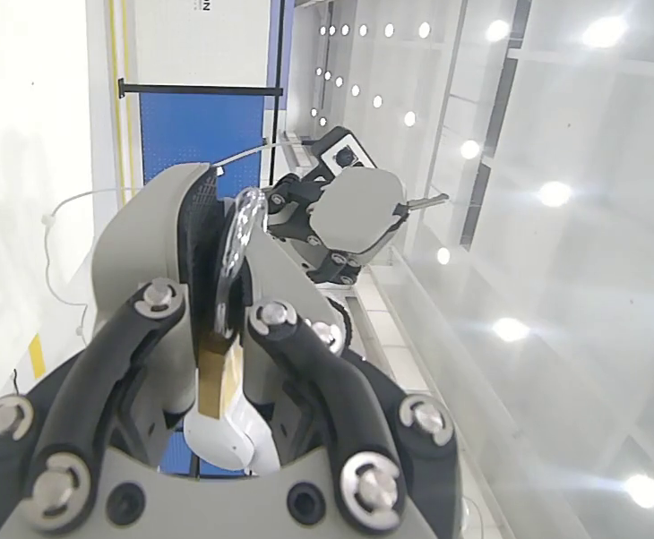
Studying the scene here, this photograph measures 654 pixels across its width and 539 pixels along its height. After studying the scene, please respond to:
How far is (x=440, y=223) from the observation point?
291.74 inches

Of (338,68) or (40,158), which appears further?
(338,68)

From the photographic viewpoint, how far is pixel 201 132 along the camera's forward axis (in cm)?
299.9

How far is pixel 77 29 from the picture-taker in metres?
0.445

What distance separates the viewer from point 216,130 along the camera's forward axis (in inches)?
118.25

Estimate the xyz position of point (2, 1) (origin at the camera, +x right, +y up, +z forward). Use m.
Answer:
(-0.265, 0.221, 0.276)

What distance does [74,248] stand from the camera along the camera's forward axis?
1.770 ft

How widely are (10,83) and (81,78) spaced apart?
19.3cm

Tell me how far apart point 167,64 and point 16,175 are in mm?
2794

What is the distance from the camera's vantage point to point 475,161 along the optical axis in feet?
22.160

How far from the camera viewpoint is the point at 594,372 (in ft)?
17.783

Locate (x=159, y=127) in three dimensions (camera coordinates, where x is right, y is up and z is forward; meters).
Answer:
(-1.226, 1.048, 2.935)

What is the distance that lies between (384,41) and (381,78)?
647mm

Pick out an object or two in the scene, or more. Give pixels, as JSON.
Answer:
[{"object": "padlock", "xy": [217, 378]}]

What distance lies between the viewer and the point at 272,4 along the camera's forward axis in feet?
8.394

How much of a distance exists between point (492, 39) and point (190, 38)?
198.80 inches

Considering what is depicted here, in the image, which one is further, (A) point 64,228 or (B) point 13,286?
(A) point 64,228
